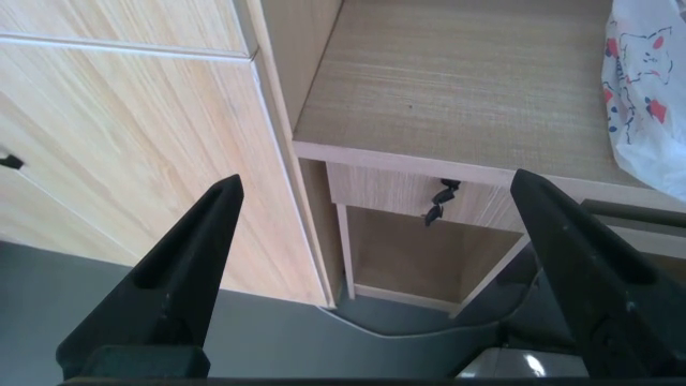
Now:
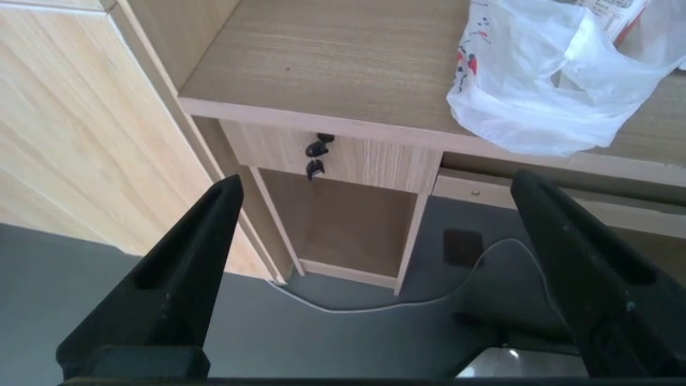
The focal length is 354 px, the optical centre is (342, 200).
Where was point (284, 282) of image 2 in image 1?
[334, 306]
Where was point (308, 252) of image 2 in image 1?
[361, 276]
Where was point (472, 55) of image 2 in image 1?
[648, 99]
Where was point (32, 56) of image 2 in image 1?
[139, 100]
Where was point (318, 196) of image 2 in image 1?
[368, 216]
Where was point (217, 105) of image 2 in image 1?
[338, 150]
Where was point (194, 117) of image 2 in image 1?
[300, 159]
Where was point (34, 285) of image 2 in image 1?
[71, 313]
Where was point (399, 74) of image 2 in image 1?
[536, 113]
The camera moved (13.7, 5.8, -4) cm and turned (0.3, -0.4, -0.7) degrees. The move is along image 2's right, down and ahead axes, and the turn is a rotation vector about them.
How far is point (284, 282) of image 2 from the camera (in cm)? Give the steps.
In image 1: (334, 306)
Lens distortion: small
With the camera's turn undone = (334, 306) rotated by (-0.3, 0.4, 0.7) degrees = (335, 308)
Shift in x = 335 - 284 = 51 px
Pixels from centre = 335 - 342 = -7 px
Depth = (focal length * move right - pixels from centre * move ahead) / shift = (354 * 13.7 - (-7) * (-4)) / 51 = (4849.8 - 28) / 51 = 4821.8 / 51 = 94.5 cm
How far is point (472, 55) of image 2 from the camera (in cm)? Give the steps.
In image 1: (648, 99)
Lens distortion: small
With the camera's turn undone = (648, 99) rotated by (-0.3, 0.4, 0.7) degrees = (653, 104)
Shift in x = 653 - 472 = 181 px
Pixels from centre = 653 - 342 = 311 px
Depth = (focal length * move right - pixels from centre * move ahead) / shift = (354 * 13.7 - 311 * (-4)) / 181 = (4849.8 - (-1244)) / 181 = 6093.8 / 181 = 33.7 cm
